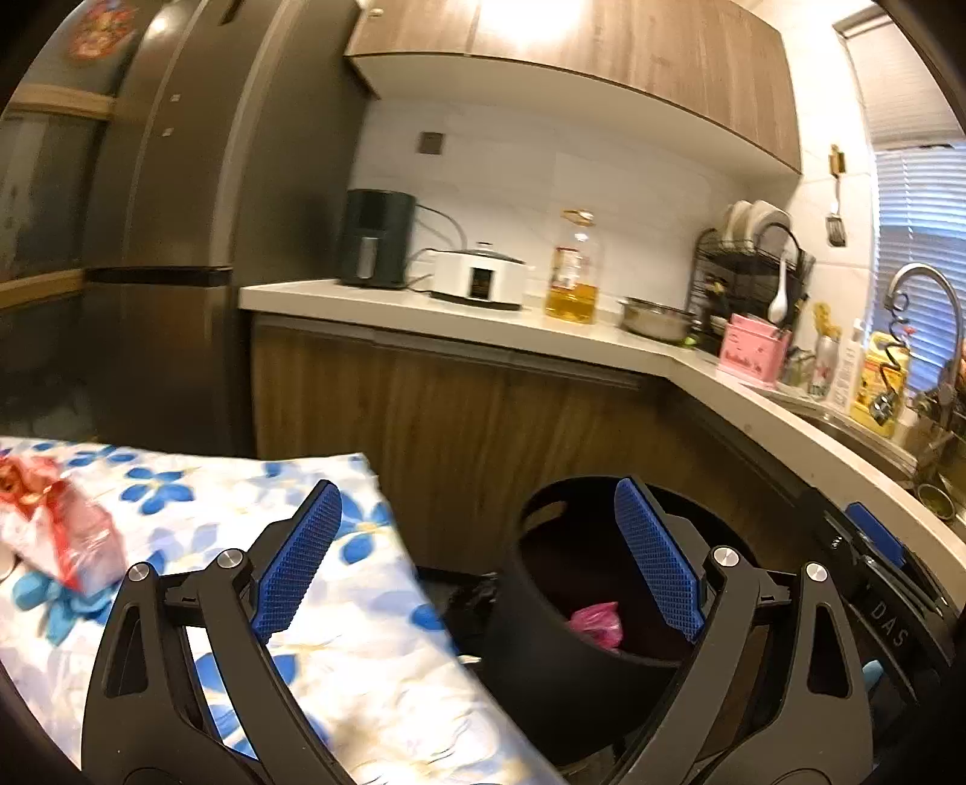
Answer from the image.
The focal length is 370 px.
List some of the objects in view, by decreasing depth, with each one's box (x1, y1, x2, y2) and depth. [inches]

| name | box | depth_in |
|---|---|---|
| black dish rack | [685, 223, 814, 354] | 43.9 |
| metal pot | [620, 298, 694, 344] | 40.9 |
| cooking oil bottle | [545, 210, 603, 323] | 40.3 |
| black air fryer | [339, 189, 417, 289] | 38.3 |
| white rice cooker | [427, 243, 527, 310] | 36.4 |
| white plate | [719, 200, 752, 243] | 35.7 |
| white plate | [743, 200, 792, 257] | 30.2 |
| pink utensil holder | [718, 315, 790, 385] | 24.9 |
| pink plastic bag | [569, 601, 622, 650] | 13.6 |
| black trash bin | [479, 476, 755, 766] | 13.6 |

